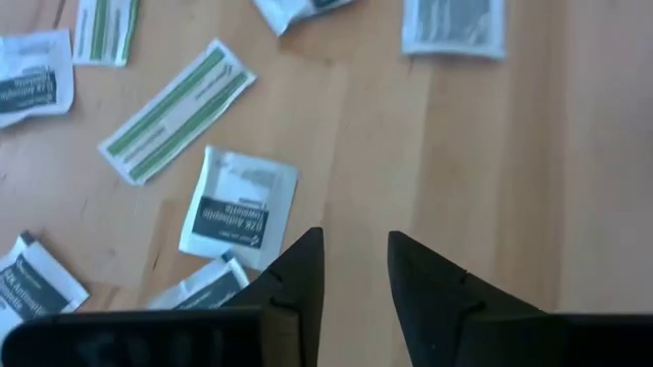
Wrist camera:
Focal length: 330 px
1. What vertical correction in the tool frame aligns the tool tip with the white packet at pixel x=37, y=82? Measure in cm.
Up: 4.8 centimeters
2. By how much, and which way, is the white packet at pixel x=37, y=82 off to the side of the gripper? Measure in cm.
Left: 17.7 centimeters
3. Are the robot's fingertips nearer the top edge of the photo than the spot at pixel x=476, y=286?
Yes
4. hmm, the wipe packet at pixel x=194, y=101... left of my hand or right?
Left
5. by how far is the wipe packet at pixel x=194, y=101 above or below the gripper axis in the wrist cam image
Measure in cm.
Up: 3.7 centimeters
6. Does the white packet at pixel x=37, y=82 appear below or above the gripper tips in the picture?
Above
